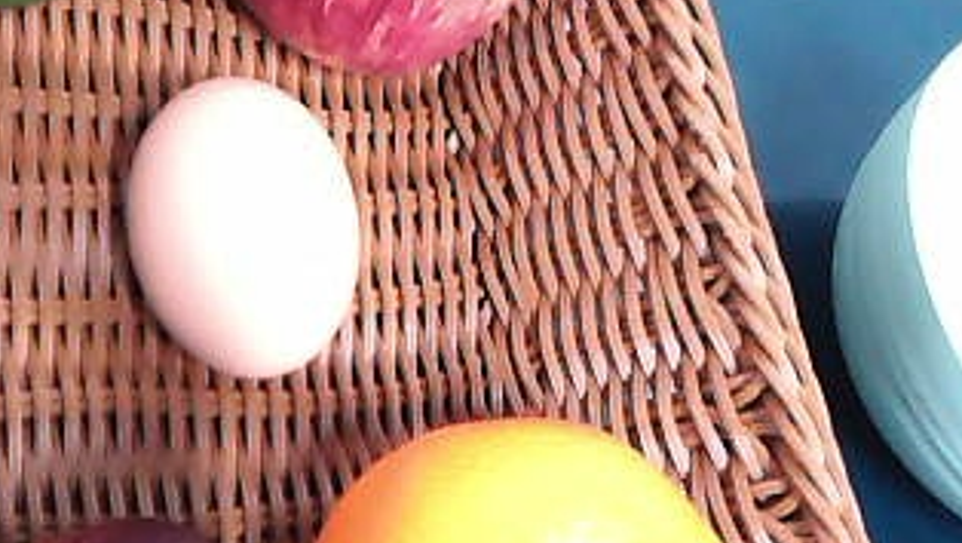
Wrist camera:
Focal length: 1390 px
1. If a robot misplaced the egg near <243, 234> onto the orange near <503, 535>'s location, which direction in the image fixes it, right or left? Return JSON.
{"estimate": "left"}
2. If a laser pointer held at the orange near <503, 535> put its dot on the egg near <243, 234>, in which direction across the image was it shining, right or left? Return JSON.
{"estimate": "left"}
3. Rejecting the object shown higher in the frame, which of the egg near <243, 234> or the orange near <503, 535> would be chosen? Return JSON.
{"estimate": "the orange"}
